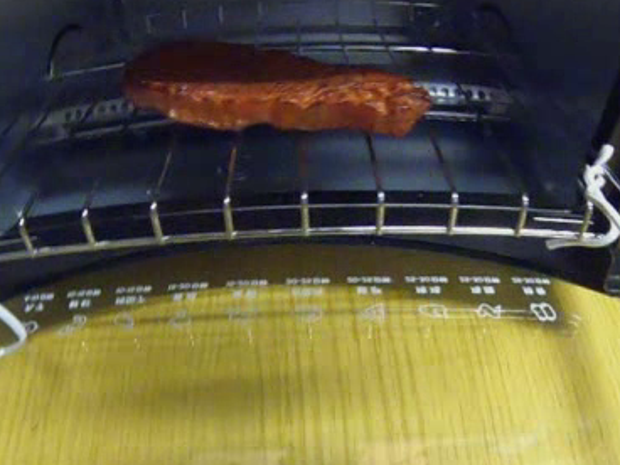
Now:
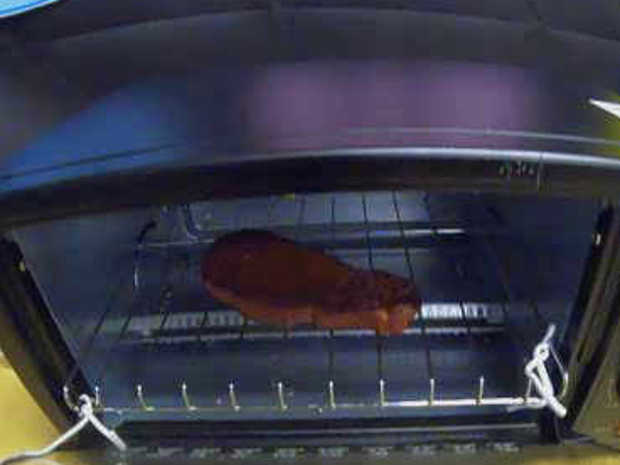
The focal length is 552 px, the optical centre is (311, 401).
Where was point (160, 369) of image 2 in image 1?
[81, 178]
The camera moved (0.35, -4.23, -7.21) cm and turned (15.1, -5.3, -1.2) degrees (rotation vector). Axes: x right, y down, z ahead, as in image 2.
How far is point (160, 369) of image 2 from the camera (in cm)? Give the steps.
In image 1: (81, 178)
Lens distortion: too large to triangulate
Depth: about 33.1 cm
